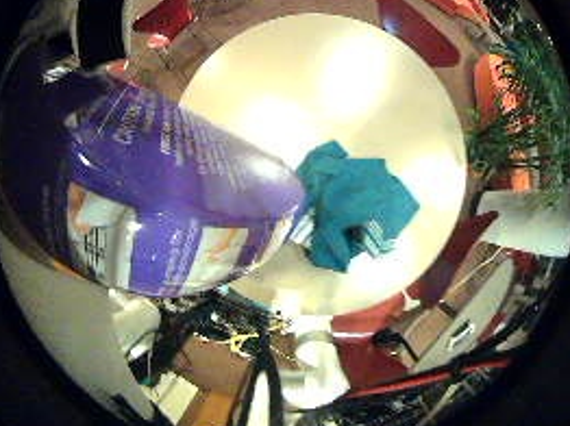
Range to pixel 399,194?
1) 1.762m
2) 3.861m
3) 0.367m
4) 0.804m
3

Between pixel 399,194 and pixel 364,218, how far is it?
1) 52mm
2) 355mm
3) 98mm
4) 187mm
4

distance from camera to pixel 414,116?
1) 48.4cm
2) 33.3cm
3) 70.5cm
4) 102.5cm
2

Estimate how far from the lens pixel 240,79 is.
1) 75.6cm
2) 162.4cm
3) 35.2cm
3

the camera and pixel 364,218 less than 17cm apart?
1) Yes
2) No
2

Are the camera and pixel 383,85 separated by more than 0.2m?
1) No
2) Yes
2

